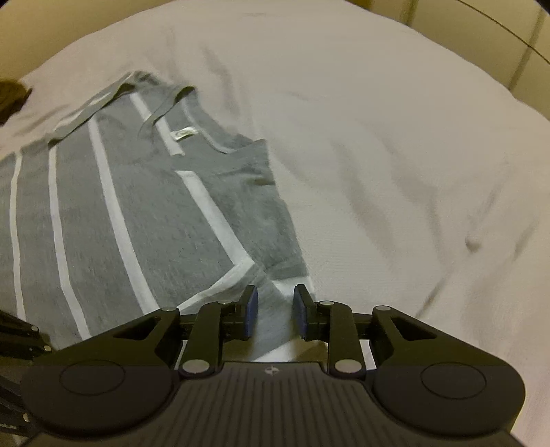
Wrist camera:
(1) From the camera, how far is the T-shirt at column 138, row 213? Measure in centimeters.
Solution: 18.5 cm, roughly.
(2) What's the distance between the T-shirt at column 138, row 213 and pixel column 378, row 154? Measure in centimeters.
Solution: Around 21.9 cm, point to point.
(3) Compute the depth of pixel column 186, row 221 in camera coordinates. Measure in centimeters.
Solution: Roughly 18.2 cm from the viewpoint.
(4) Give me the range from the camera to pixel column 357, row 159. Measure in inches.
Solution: Approximately 8.4 in.
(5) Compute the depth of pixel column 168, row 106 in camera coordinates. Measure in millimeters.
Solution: Roughly 251 mm.
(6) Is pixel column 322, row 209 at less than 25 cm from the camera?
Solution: Yes.
